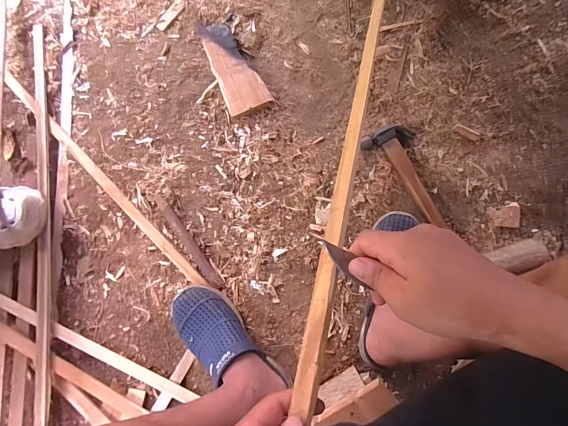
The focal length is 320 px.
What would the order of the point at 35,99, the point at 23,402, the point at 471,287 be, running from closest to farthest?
the point at 471,287 → the point at 23,402 → the point at 35,99

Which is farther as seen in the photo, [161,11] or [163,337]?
[161,11]

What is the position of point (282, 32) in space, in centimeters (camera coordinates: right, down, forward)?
(-0.3, -36.2, 64.8)

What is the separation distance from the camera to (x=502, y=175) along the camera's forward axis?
0.585 m

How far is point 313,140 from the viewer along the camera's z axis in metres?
0.623

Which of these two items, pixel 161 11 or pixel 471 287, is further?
pixel 161 11

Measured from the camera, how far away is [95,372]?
594 mm

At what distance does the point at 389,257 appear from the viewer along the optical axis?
0.787 feet

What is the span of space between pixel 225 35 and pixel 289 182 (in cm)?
32.2

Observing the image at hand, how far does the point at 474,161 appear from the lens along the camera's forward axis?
1.945 ft

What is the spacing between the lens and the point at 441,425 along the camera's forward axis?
0.341 metres

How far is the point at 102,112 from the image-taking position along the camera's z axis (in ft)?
2.135

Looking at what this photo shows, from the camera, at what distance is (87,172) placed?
0.635m

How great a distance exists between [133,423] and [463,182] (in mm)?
610

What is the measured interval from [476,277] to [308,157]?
44.1cm

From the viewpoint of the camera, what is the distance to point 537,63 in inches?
23.97

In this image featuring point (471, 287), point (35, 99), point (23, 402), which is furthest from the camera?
point (35, 99)

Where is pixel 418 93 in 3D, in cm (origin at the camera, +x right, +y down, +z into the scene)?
(25.7, -22.8, 61.7)

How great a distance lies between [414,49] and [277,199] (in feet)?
1.296

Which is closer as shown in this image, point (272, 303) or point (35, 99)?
point (272, 303)

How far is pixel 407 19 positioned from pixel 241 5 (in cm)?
33.0

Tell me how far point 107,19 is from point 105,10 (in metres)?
0.023

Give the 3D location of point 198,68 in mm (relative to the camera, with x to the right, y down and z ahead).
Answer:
(-172, -291, 651)
